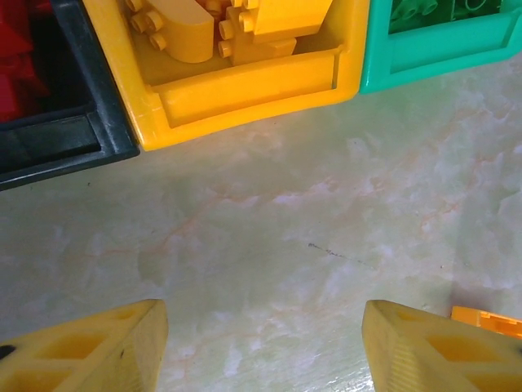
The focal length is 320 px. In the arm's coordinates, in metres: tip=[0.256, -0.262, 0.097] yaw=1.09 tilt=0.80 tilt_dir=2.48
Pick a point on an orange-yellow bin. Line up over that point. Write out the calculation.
Orange-yellow bin: at (178, 101)
Spot straight below the gripper: (237, 290)
Gap right in the picture ≈ -0.035 m
Gap up in the picture ≈ 0.083 m
Picture right, in the arm's axes = (cos(yaw), sin(yaw)) = (cos(1.09), sin(1.09)) = (0.462, 0.887)
Picture up, in the arm's axes = (-sin(yaw), cos(yaw)) = (-0.887, 0.462)
Move = gap right × picture right + gap up × picture up = -0.035 × (0.462, 0.887) + 0.083 × (-0.887, 0.462) = (-0.090, 0.007) m
New position = tip + move = (0.256, -0.262) + (-0.090, 0.007) = (0.166, -0.255) m
Distance to move = √((-0.090)² + 0.007²) = 0.090 m
Lined up to begin with (within 0.02 m)? 0.090 ≥ 0.02, so no
